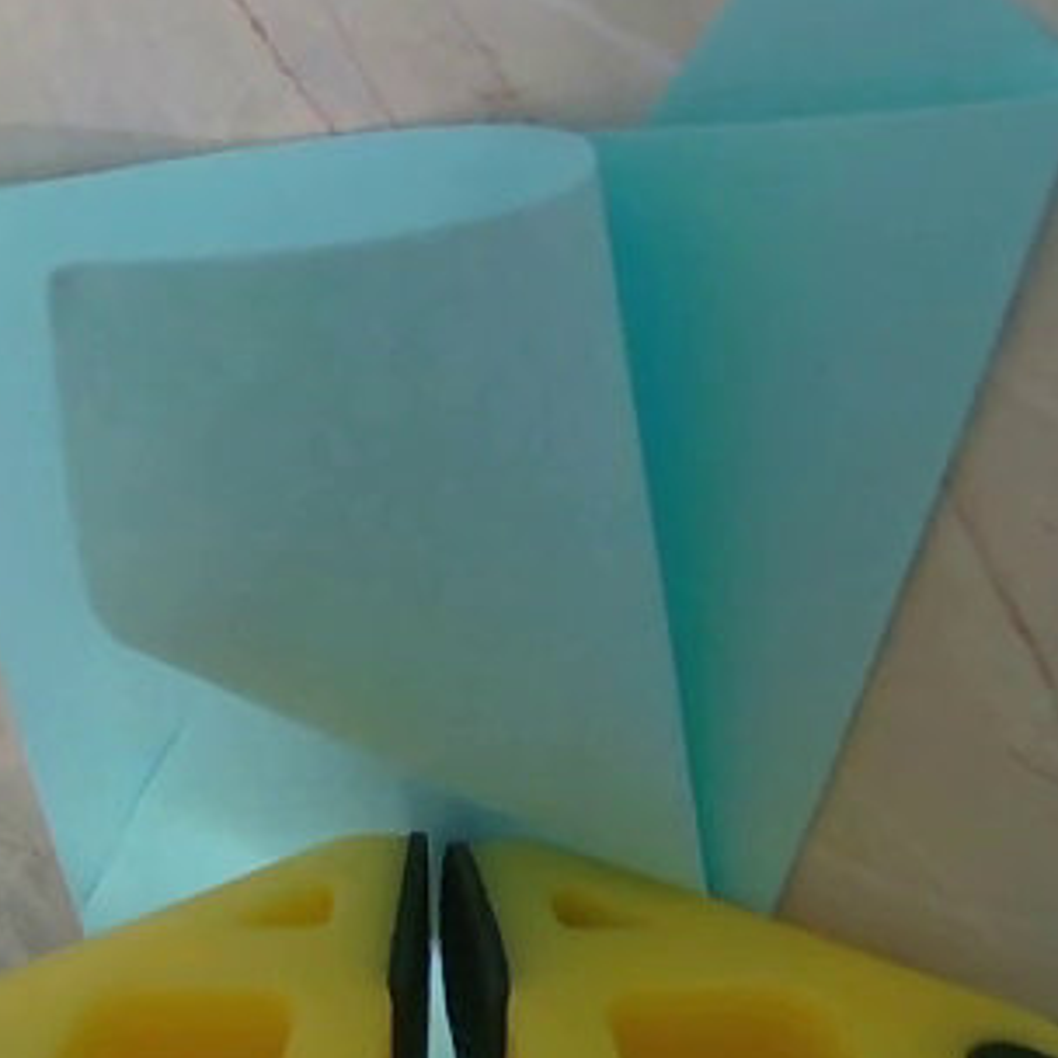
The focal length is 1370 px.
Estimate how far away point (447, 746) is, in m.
0.086
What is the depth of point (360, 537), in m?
0.084
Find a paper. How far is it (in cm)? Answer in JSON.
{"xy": [426, 478], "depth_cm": 7.9}
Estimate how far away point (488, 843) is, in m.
0.088
